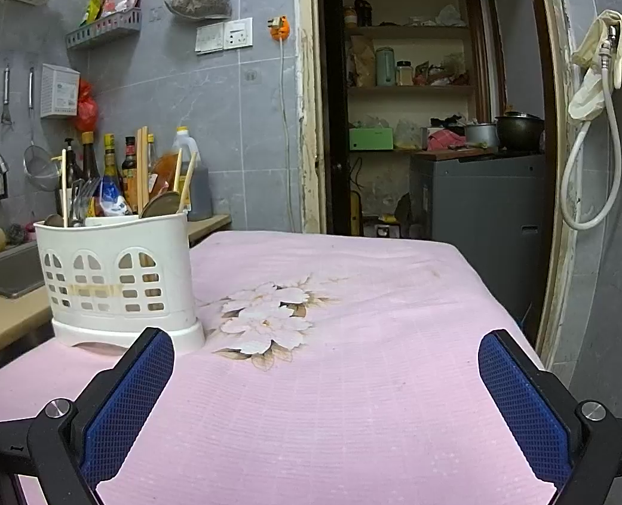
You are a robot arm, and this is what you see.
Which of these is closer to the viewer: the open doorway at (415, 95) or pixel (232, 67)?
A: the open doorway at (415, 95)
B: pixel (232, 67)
B
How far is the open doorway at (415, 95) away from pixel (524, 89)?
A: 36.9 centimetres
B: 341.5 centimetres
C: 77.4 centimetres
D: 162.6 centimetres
C
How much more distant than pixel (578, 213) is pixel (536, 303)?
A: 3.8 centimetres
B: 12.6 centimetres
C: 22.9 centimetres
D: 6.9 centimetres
C
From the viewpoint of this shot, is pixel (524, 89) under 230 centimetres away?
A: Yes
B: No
A
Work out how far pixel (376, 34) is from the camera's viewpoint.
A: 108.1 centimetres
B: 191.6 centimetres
B
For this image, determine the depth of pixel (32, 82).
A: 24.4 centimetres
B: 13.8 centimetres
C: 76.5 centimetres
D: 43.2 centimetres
C
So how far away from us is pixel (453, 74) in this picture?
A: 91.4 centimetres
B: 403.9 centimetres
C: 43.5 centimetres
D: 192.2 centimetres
D
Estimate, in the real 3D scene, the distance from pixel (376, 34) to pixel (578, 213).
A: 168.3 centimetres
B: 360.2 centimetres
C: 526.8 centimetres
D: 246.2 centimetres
A
